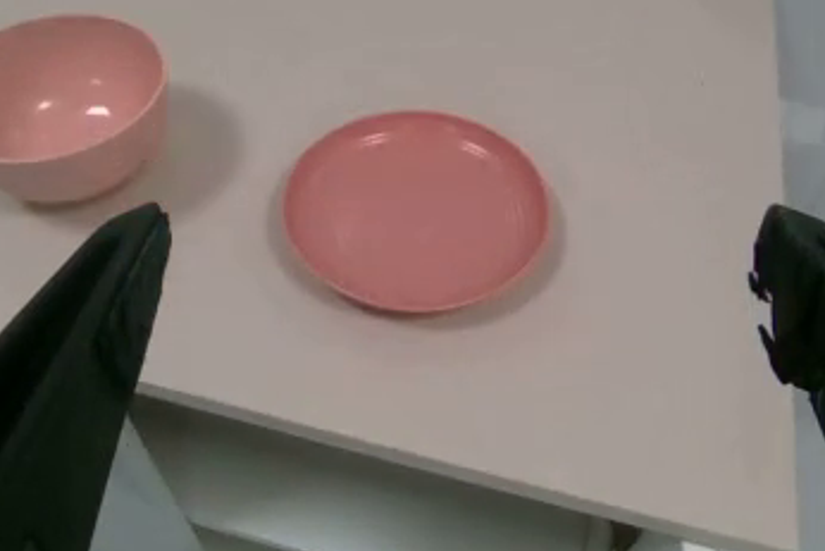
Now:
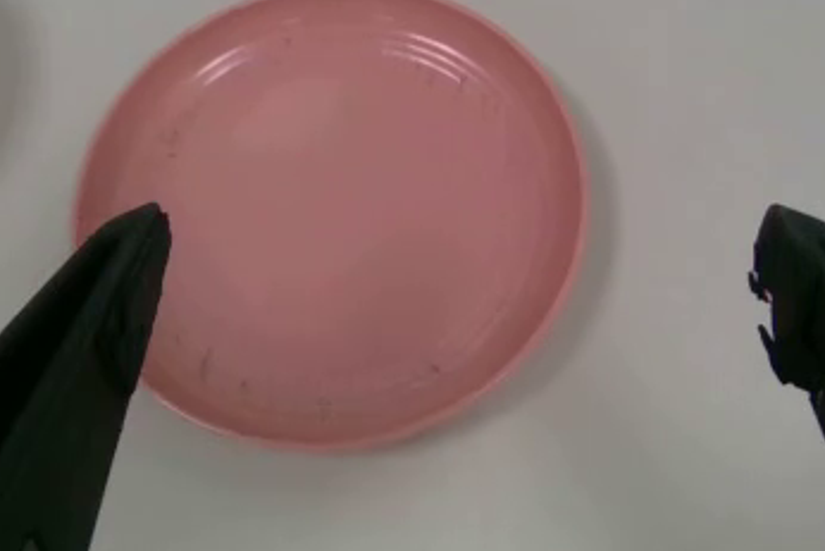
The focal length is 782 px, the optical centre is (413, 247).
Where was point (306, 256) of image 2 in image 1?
[405, 242]
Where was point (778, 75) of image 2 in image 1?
[655, 177]
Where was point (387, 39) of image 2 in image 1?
[452, 142]
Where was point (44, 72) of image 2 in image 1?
[257, 146]
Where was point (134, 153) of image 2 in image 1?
[316, 184]
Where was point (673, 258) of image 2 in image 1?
[599, 254]
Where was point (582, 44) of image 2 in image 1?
[554, 156]
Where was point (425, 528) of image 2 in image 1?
[470, 362]
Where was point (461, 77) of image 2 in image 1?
[491, 162]
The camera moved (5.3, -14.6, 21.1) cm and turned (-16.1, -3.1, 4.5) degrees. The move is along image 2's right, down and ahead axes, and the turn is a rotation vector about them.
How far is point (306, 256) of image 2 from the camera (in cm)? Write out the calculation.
In image 1: (405, 242)
Lens distortion: small
Without the rotation = (405, 242) rotated by (16.1, 3.1, -4.5) degrees = (439, 15)
Parallax in y = 15 - 256 = -241 px
Pixels from centre = 15 - 247 = -232 px
Depth = (focal length * move down - pixels from centre * move ahead) / parallax = (782 * (-14.6) - (-232) * 21.1) / (-241) = (-11417.2 - (-4895.2)) / (-241) = -6522 / (-241) = 27.1 cm
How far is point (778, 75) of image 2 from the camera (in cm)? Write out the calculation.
In image 1: (655, 177)
Lens distortion: small
Without the rotation = (655, 177) rotated by (16.1, 3.1, -4.5) degrees = (706, -83)
Parallax in y = -83 - 75 = -158 px
Pixels from centre = -83 - 247 = -330 px
Depth = (focal length * move down - pixels from centre * move ahead) / parallax = (782 * (-14.6) - (-330) * 21.1) / (-158) = (-11417.2 - (-6963)) / (-158) = -4454.2 / (-158) = 28.2 cm
